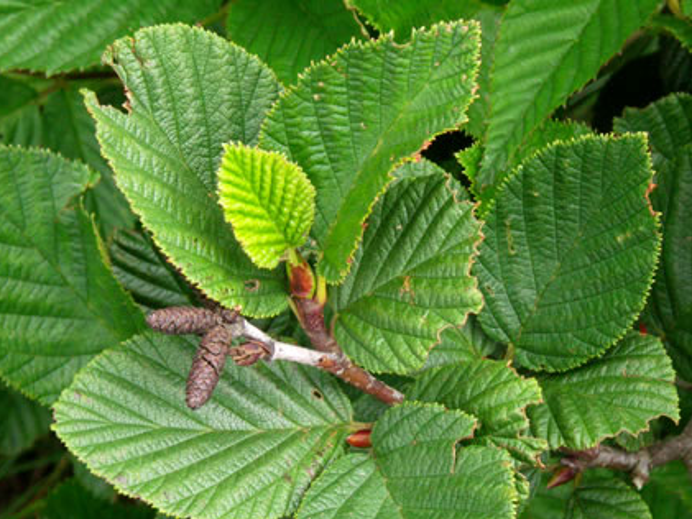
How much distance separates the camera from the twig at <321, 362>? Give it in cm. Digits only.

28.5

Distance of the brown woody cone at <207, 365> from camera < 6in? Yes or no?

no

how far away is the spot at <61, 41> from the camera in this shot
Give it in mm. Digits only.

402

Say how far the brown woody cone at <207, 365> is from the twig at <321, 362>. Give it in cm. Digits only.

3.1

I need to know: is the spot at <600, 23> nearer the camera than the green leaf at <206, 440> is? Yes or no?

no

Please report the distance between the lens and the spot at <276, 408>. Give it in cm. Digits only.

30.1

